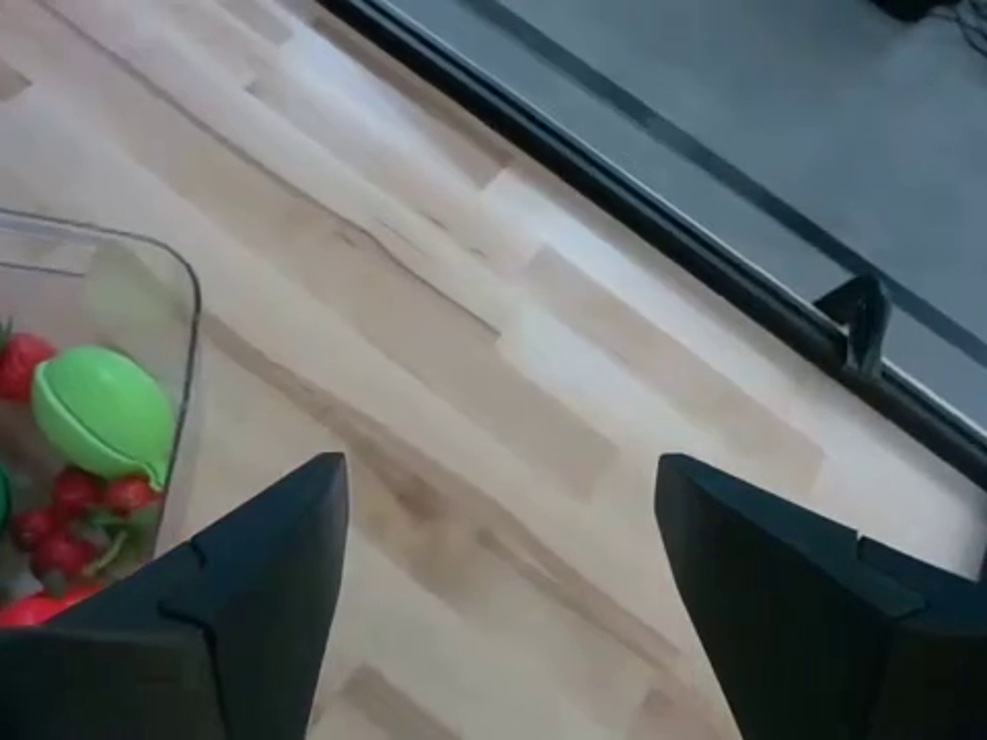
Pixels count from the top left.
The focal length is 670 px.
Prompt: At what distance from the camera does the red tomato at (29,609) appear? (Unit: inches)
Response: 10.0 inches.

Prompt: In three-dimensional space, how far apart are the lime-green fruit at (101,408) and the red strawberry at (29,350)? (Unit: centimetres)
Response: 5.4 centimetres.

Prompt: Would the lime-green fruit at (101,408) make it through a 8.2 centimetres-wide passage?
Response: Yes.

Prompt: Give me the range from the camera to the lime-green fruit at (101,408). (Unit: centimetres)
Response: 29.3 centimetres.

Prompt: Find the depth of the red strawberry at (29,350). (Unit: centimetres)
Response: 31.1 centimetres.

